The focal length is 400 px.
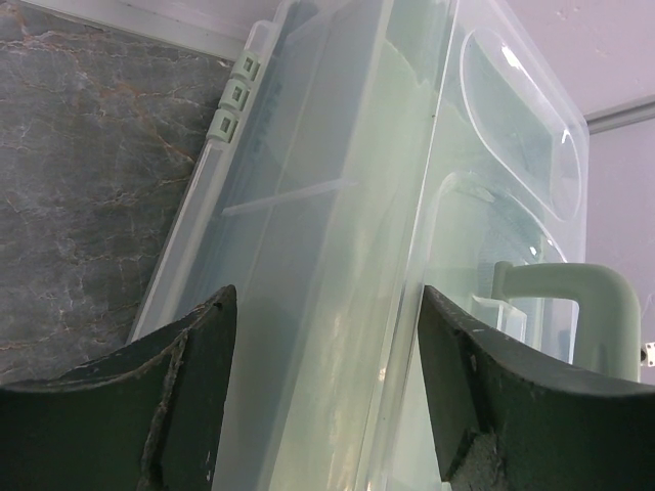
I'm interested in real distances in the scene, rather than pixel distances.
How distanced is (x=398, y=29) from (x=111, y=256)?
226 millimetres

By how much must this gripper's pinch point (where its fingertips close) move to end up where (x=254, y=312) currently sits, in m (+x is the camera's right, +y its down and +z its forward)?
(-0.028, 0.005, 0.002)

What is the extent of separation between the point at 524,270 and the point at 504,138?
0.094m

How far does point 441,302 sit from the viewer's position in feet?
0.414

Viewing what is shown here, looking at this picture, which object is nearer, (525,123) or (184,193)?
(525,123)

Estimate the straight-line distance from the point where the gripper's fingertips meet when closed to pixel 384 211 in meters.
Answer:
0.039

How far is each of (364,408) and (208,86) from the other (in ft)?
0.954

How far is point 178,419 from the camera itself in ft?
0.288

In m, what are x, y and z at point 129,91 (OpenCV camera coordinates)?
(-0.147, -0.112, 0.286)

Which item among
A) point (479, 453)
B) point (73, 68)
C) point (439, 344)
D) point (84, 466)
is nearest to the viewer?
point (84, 466)

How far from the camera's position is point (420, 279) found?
0.162m

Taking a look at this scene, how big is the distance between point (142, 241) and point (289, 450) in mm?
212

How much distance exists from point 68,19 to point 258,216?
0.219 m

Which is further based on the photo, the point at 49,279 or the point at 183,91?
the point at 183,91

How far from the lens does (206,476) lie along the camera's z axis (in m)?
0.107

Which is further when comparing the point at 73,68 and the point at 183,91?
the point at 183,91

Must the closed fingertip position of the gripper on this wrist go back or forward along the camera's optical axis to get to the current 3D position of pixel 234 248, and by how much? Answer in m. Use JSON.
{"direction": "forward", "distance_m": 0.031}

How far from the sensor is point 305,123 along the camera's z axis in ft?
0.573

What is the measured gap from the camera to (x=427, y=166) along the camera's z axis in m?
0.179

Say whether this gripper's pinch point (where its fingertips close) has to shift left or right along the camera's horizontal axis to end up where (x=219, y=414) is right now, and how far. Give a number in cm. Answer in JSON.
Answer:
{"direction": "left", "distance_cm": 3.2}

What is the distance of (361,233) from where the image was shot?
5.72 inches

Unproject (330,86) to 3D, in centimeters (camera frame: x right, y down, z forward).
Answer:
(-0.2, -6.9, 17.1)

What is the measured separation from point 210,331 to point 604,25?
48.0 cm

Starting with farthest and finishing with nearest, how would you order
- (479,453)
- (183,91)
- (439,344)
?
(183,91) > (439,344) > (479,453)

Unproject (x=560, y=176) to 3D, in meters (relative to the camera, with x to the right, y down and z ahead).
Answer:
(0.159, -0.049, 0.278)

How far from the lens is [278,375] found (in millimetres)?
131

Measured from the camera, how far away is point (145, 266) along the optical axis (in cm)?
28.3
